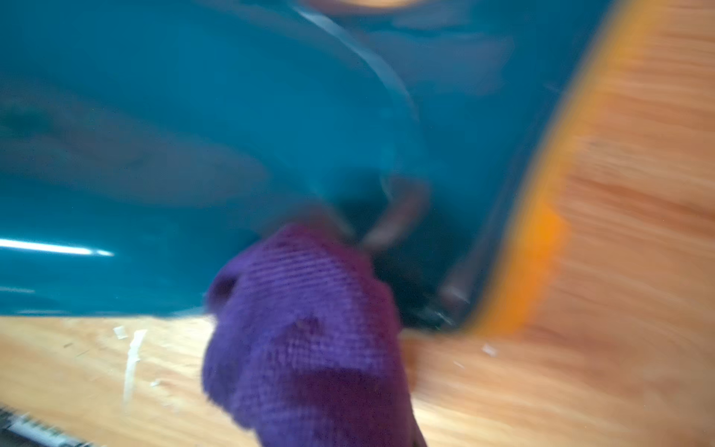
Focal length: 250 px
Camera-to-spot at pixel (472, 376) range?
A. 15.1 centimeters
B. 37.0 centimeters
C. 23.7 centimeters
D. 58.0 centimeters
A
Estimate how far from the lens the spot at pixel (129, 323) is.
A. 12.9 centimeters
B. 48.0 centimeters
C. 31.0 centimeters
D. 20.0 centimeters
D
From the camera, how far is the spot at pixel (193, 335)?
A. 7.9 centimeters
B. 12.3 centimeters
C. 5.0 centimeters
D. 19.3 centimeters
D
